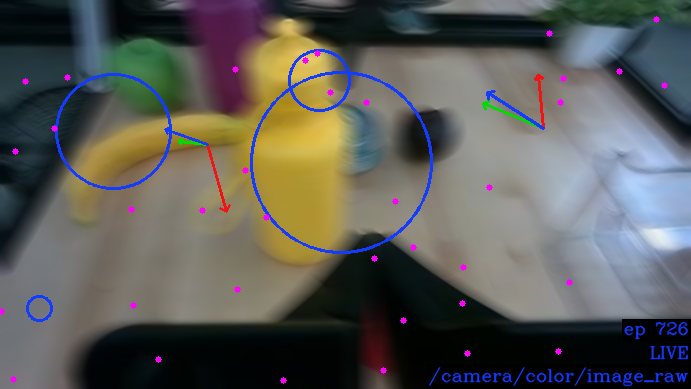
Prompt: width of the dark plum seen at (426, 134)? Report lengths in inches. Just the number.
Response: 2.2

